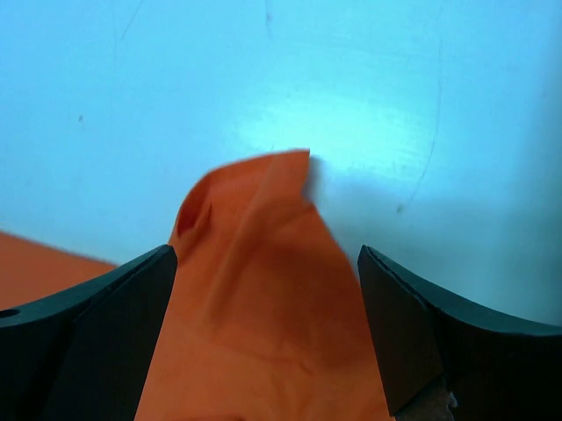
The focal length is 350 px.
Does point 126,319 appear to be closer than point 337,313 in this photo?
Yes

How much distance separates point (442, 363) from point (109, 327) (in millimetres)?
84

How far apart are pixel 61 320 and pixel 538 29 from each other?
283 millimetres

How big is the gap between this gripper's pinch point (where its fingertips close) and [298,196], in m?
0.09

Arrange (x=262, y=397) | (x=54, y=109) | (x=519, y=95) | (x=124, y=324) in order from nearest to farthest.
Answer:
(x=124, y=324), (x=519, y=95), (x=262, y=397), (x=54, y=109)

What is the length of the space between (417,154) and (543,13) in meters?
0.11

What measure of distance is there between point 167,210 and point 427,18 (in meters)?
0.23

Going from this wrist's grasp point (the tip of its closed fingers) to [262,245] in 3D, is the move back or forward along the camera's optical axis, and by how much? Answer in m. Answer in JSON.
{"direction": "forward", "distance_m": 0.093}

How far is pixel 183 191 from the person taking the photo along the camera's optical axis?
26.8 cm

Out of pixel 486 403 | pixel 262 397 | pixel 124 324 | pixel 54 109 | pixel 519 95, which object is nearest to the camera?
pixel 486 403

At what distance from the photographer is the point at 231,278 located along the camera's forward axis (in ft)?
0.81

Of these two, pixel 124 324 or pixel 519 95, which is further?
pixel 519 95

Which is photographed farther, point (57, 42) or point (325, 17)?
point (57, 42)

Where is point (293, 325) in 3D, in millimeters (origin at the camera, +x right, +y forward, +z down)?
(9, 247, 79)

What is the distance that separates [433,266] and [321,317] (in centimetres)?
8.5

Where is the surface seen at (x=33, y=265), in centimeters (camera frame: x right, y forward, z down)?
(-22.0, 30.2, 4.4)

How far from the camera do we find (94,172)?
0.28 m

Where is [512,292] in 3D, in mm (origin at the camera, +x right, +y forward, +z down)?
(154, 227, 51)

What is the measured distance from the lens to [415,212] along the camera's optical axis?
0.23 metres

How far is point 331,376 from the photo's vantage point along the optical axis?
242 mm

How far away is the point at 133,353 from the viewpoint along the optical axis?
0.11 metres

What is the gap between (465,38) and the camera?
219 millimetres

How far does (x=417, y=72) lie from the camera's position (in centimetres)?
22.6

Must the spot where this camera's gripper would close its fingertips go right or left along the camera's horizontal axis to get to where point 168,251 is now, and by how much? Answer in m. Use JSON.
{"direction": "left", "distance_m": 0.040}

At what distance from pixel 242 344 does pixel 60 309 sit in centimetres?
19.3

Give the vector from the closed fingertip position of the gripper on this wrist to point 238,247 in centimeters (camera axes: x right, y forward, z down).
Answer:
(-2.4, 9.1, 0.6)

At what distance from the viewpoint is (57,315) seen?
2.88 inches
